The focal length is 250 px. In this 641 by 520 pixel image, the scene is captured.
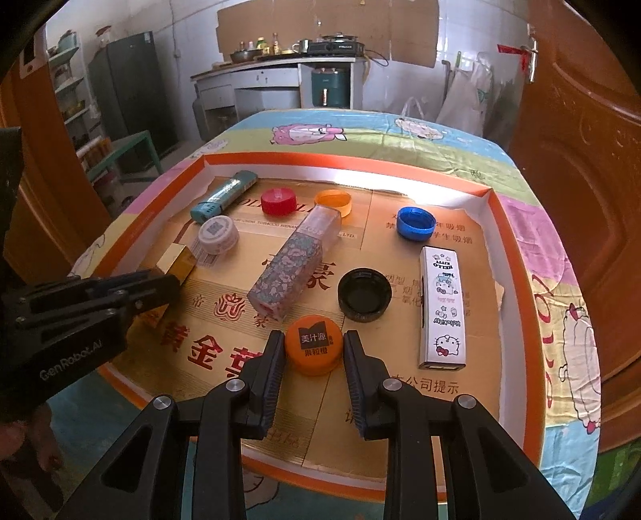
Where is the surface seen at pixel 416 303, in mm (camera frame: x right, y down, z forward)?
(60, 18, 140)

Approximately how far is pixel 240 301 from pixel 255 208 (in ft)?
0.32

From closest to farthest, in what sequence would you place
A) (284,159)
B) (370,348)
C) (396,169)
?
(370,348) → (396,169) → (284,159)

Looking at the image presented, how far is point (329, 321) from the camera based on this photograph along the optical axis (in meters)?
0.12

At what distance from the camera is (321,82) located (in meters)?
1.24

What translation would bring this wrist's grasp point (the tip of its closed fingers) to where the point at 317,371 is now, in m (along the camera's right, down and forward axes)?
(0.000, 0.011, -0.015)

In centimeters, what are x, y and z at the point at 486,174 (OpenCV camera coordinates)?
(23.4, -13.7, 26.1)

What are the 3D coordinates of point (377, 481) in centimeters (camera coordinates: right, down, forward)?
(2.9, 9.8, 8.4)

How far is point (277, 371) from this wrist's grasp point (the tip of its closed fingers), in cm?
3.8

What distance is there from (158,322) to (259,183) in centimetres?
16.6

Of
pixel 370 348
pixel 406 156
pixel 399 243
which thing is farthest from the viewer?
pixel 406 156

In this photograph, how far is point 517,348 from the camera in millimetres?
105

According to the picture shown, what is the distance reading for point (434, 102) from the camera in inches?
52.67

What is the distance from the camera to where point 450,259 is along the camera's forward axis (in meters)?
0.14

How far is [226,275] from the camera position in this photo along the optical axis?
6.26 inches

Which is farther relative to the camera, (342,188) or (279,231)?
(342,188)

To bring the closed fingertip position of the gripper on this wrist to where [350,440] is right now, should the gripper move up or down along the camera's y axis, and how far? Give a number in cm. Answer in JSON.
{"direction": "down", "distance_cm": 4.4}

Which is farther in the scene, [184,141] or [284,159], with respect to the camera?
[184,141]

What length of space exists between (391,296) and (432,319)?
2.6 cm

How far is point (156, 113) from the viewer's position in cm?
172.3

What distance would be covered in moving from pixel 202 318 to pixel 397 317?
0.12 metres

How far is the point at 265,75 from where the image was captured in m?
1.17

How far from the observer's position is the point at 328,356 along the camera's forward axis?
114 mm

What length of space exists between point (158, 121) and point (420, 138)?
267.1 cm

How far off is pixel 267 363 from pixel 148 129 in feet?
8.98

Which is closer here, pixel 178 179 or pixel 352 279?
pixel 352 279

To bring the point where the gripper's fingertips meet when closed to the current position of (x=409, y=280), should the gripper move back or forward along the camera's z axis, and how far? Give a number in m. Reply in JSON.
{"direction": "forward", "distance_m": 0.020}
